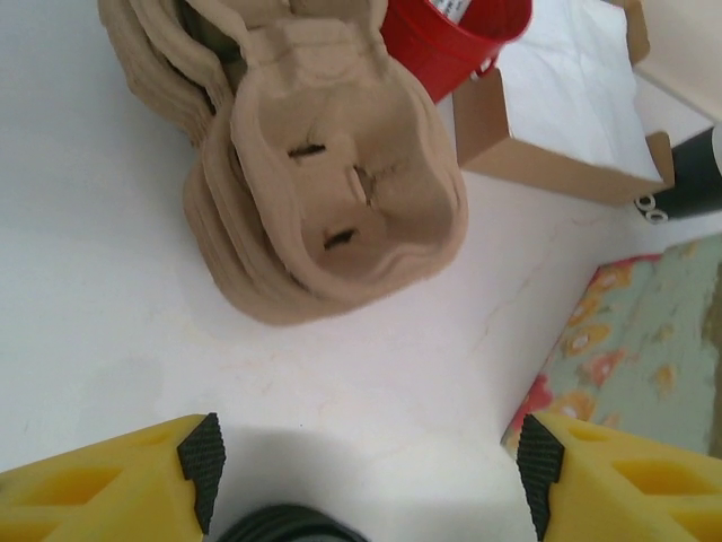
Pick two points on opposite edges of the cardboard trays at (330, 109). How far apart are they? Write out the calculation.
Real span ~ 11.0 cm
Endpoints: (191, 170), (411, 74)
Span in pixels = sqrt((411 - 191)**2 + (170 - 74)**2) = 240 px
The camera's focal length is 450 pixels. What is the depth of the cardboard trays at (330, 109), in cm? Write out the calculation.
Distance = focal length * real span / span in pixels = 450 * 11.0 / 240 = 20.6 cm
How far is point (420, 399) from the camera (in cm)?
30.2
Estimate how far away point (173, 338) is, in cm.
24.0
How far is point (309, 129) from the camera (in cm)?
21.3
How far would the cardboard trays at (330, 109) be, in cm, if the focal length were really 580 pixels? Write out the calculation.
Distance = focal length * real span / span in pixels = 580 * 11.0 / 240 = 26.6 cm
